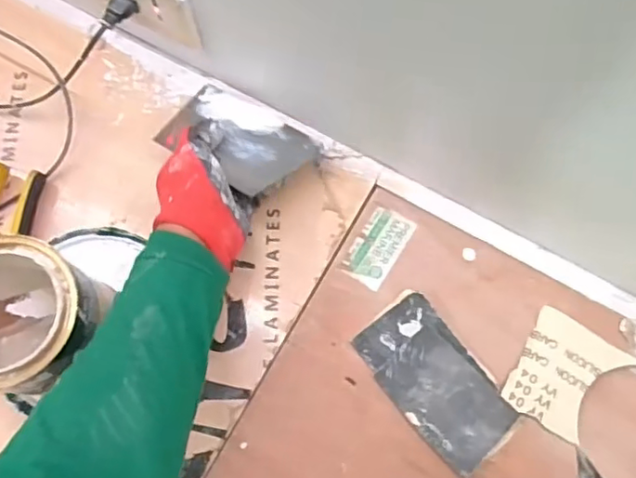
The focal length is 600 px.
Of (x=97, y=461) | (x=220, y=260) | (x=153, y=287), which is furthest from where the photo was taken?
(x=220, y=260)

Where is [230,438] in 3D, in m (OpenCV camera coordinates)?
(-0.075, 0.171, 0.515)

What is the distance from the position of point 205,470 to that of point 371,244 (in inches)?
9.78

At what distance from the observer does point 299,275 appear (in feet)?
1.840

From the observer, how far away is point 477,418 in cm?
51.1

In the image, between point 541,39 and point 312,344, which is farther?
point 312,344

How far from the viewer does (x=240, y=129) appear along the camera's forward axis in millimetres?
571

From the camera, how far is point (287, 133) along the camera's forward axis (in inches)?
22.83

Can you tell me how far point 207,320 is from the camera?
17.45 inches

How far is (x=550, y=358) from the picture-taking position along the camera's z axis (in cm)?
53.2

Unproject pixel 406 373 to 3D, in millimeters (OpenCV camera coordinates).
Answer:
(78, 118, 526)

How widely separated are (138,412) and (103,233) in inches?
9.57

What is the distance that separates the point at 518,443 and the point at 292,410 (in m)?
0.196

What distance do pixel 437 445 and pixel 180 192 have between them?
0.982ft

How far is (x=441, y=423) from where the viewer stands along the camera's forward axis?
0.510 m

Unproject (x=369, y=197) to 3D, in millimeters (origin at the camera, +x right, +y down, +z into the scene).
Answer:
(50, -41, 586)

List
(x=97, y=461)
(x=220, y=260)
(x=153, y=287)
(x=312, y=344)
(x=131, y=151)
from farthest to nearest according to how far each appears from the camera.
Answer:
(x=131, y=151) → (x=312, y=344) → (x=220, y=260) → (x=153, y=287) → (x=97, y=461)

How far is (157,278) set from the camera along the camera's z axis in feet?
1.426

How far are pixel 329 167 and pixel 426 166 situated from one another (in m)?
0.100

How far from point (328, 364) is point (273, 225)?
140 mm

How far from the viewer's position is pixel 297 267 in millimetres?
564

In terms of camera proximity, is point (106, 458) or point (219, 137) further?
point (219, 137)

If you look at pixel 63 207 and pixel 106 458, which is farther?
pixel 63 207
